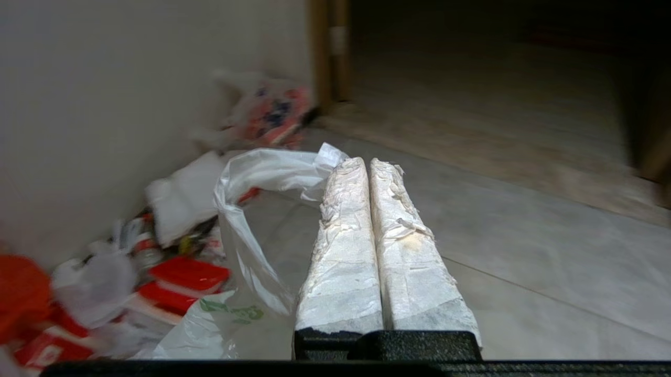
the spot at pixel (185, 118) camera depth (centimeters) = 102
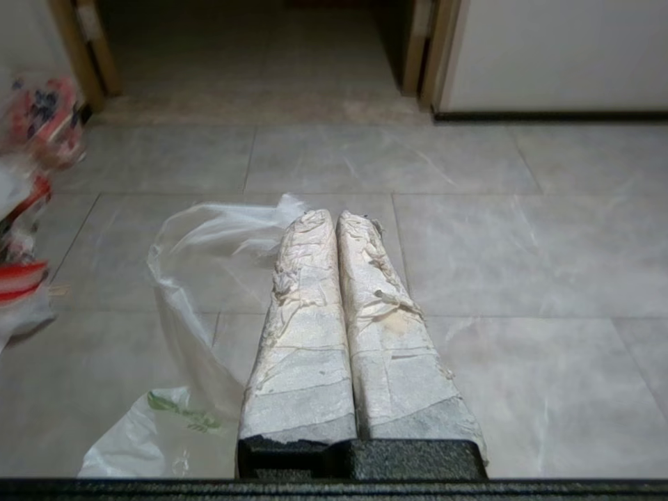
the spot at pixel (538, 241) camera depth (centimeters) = 113
